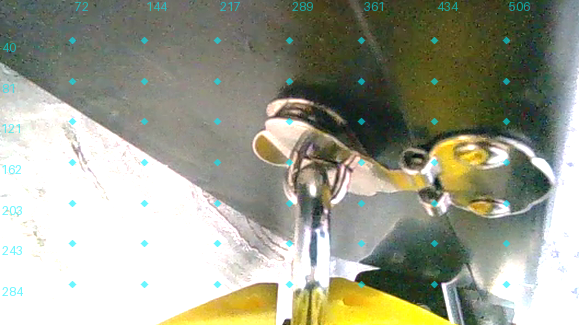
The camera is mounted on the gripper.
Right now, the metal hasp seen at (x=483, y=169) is 51 millimetres from the gripper tips.
